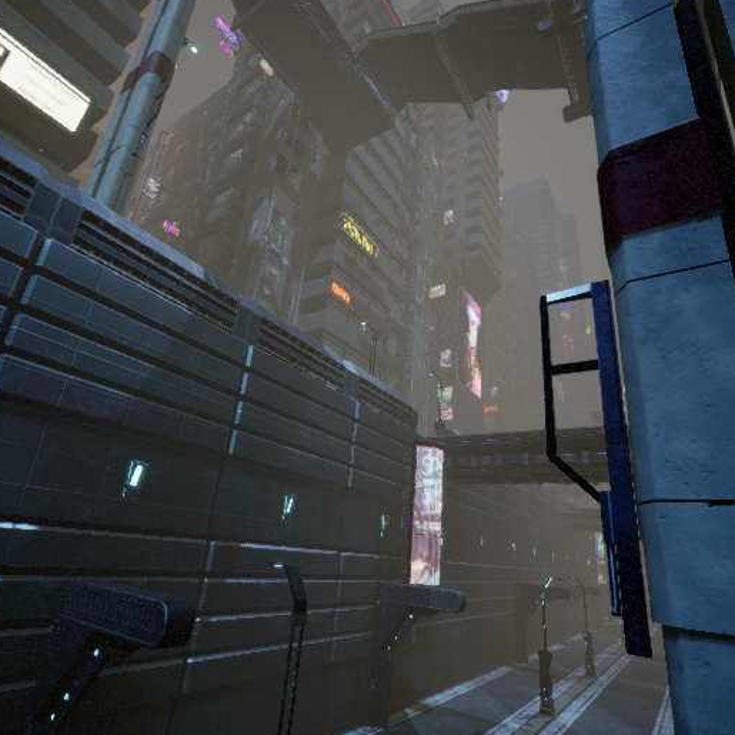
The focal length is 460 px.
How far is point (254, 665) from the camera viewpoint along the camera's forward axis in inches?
510

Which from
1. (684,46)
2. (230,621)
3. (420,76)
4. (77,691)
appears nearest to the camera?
(684,46)

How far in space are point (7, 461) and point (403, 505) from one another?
15.9 metres

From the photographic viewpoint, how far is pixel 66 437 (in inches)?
395

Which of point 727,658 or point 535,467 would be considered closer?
point 727,658

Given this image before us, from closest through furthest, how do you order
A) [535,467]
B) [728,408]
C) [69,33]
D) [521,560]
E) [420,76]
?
1. [728,408]
2. [535,467]
3. [69,33]
4. [420,76]
5. [521,560]

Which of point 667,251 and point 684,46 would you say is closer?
point 667,251

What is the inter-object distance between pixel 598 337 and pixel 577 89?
91.9 feet

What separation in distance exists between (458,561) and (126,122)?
25.9 metres

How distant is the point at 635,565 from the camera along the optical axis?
3.73 metres

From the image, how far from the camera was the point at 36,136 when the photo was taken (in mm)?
22195

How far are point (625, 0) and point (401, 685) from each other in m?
22.7

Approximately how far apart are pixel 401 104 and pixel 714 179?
37.6m

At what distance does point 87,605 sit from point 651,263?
10.8 meters

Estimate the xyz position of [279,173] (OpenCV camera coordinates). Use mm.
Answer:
(-6638, -14497, 34643)

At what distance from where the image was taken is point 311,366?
17698 mm

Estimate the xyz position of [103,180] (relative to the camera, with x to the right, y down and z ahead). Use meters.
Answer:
(-8.57, -6.05, 15.00)

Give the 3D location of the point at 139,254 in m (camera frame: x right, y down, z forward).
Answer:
(-6.16, -3.02, 12.41)

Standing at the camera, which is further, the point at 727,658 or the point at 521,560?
the point at 521,560

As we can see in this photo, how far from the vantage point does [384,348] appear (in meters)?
42.3

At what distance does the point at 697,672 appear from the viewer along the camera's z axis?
3.11 meters

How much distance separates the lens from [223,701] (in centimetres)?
1219

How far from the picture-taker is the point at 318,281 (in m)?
35.9
